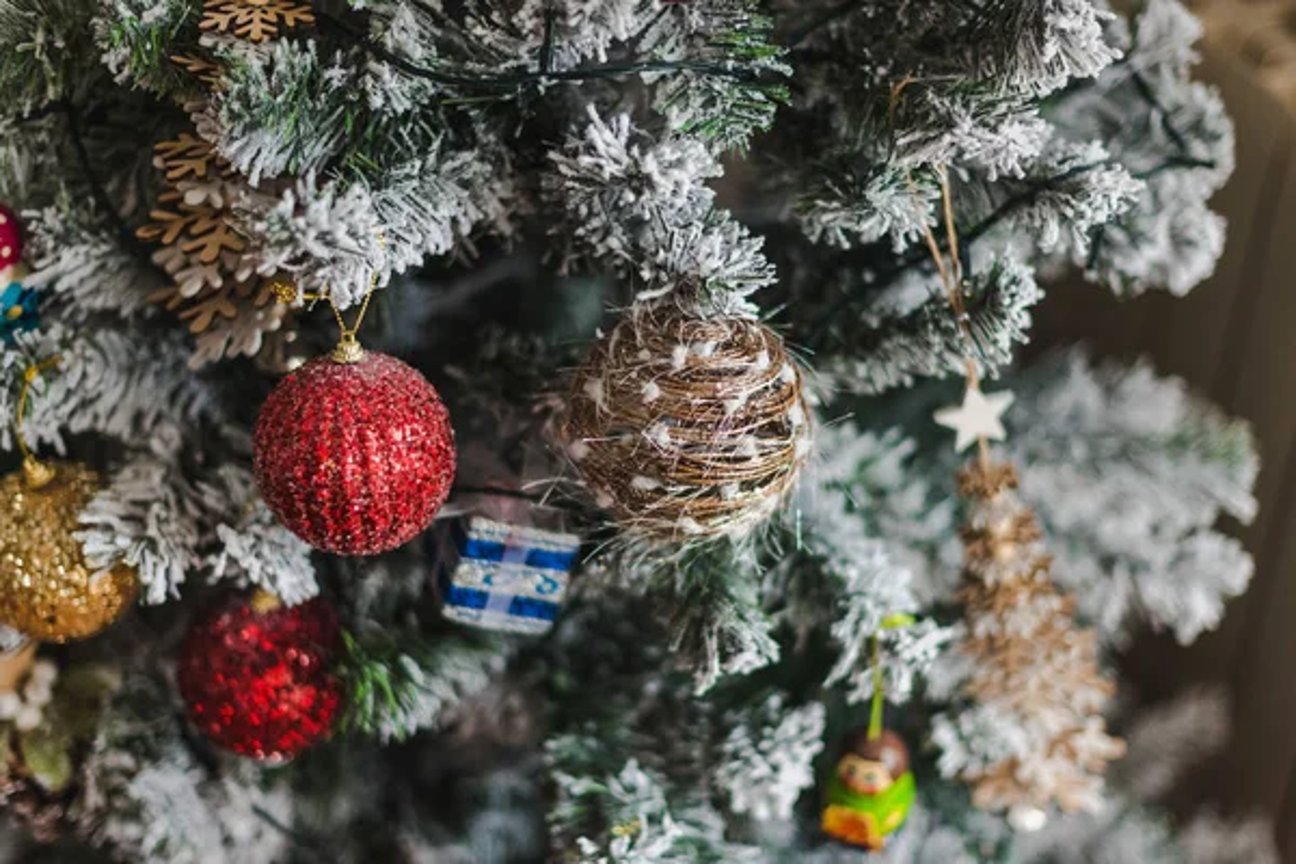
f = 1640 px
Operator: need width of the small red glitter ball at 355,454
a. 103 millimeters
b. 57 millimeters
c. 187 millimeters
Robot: b. 57 millimeters
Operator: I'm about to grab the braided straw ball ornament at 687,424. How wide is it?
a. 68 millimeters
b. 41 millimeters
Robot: a. 68 millimeters
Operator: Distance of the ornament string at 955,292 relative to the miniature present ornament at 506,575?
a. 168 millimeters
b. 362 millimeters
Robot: a. 168 millimeters
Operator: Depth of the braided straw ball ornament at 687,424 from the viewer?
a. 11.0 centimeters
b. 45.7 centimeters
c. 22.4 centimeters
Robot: b. 45.7 centimeters
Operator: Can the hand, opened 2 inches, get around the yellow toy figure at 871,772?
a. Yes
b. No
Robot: a. Yes
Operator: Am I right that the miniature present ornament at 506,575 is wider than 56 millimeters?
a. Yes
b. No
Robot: b. No
